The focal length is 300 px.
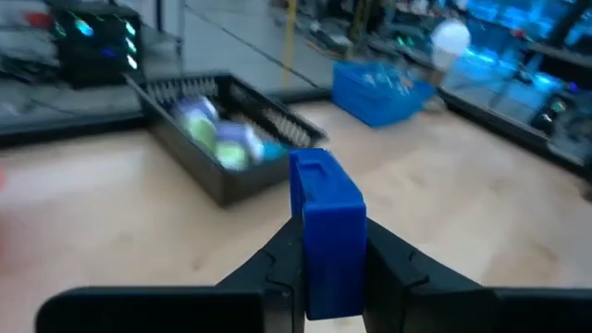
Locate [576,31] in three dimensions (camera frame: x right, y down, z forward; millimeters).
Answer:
(753, -374, 805)

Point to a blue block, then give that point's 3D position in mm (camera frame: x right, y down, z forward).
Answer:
(326, 227), at (7, 15, 77)

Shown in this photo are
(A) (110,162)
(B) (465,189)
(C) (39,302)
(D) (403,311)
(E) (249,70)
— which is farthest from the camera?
(E) (249,70)

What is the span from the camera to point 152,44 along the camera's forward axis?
2590mm

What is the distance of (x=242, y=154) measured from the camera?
0.830ft

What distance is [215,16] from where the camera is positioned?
4.24 meters

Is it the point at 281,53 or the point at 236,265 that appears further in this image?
the point at 281,53

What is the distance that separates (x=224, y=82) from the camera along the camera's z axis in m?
0.33

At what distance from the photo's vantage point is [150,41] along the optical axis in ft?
8.57

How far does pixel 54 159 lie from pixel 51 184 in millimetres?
34

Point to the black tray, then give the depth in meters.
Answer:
(231, 139), 0.270 meters

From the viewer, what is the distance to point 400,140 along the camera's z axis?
0.43m

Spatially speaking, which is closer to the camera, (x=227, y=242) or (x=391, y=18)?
(x=227, y=242)

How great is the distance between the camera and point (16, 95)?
162.9 cm

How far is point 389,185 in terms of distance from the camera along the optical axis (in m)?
0.33

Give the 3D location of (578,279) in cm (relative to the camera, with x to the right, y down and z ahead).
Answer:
(26.1, 10.2, 27.6)

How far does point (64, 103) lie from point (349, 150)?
6.483 ft

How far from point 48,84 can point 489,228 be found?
7.747 feet

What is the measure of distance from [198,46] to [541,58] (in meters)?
2.90
